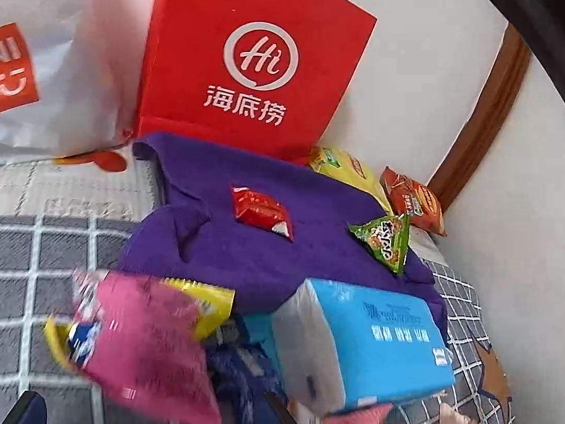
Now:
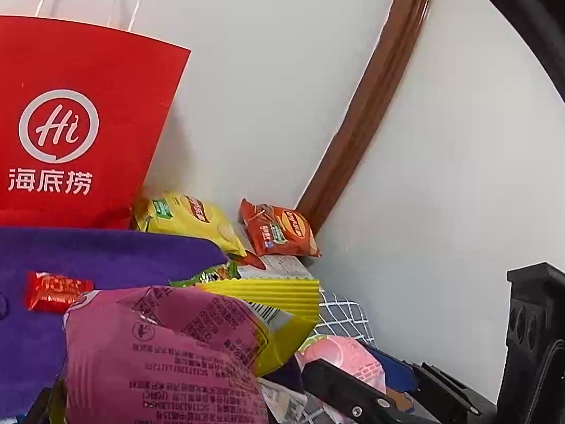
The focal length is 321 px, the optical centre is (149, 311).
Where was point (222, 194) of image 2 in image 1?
[369, 157]
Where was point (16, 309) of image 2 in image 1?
[217, 216]
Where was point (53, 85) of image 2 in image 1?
[261, 17]
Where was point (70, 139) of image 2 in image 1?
[271, 70]
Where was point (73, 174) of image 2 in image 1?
[268, 104]
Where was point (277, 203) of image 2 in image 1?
[414, 177]
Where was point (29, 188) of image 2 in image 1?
[225, 108]
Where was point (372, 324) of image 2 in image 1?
[483, 313]
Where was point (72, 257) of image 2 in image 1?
[259, 182]
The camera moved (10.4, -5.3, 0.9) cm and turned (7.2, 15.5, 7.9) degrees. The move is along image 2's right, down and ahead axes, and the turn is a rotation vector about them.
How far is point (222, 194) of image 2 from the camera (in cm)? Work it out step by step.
In image 1: (369, 157)
Lens distortion: too large to triangulate
Depth: about 56.5 cm
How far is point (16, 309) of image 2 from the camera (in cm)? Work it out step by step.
In image 1: (217, 216)
Lens distortion: too large to triangulate
Depth: about 29.4 cm
